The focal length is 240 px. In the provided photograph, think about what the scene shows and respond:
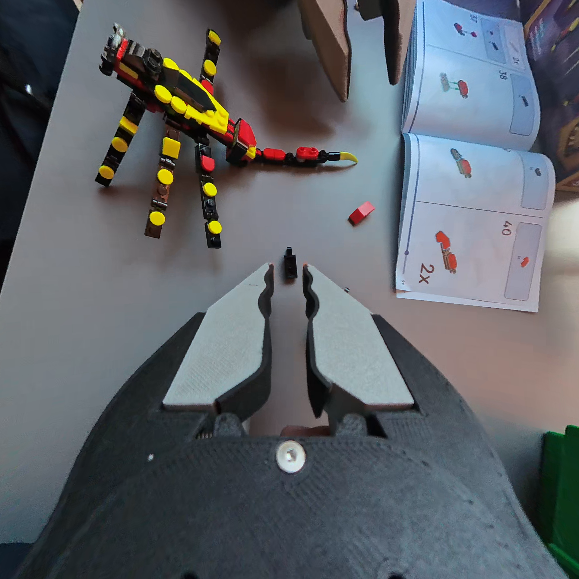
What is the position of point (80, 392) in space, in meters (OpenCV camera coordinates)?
(-0.129, 0.064, 0.150)

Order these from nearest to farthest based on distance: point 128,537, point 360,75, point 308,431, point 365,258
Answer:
point 128,537 < point 308,431 < point 365,258 < point 360,75

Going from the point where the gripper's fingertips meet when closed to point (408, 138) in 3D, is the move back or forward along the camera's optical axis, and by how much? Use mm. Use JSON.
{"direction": "forward", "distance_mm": 26}

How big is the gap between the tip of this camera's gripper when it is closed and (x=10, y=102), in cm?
24.8

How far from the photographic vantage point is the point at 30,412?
0.146m

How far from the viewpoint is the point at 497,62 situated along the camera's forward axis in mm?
198

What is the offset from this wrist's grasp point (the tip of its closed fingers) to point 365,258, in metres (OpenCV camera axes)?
(0.055, -0.008, 0.023)

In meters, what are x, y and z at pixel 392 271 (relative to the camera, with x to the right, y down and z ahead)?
(0.075, -0.013, 0.176)

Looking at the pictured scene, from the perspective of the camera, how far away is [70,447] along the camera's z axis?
144mm

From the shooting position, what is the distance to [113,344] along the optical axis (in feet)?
0.511

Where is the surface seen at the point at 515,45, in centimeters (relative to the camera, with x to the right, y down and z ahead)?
(19.5, -21.0, 20.9)

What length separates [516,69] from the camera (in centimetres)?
19.9

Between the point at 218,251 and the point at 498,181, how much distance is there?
0.203 m

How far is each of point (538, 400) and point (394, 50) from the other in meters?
0.254

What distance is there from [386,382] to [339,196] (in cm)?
14.9

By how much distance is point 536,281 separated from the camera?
0.175 metres

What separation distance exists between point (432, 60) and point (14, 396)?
37.1cm

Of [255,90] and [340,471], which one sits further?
[255,90]

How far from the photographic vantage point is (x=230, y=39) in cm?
20.0

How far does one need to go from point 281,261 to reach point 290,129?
10.7 cm

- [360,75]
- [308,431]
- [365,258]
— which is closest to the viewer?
[308,431]

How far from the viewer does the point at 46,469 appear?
142 mm

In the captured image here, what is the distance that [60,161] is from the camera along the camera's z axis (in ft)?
0.573

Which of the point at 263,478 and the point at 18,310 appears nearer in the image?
the point at 263,478

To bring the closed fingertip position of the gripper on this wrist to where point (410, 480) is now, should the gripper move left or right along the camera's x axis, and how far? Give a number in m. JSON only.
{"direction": "right", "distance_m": 0.024}

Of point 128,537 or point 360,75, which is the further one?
point 360,75

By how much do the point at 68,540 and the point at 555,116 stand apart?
334 millimetres
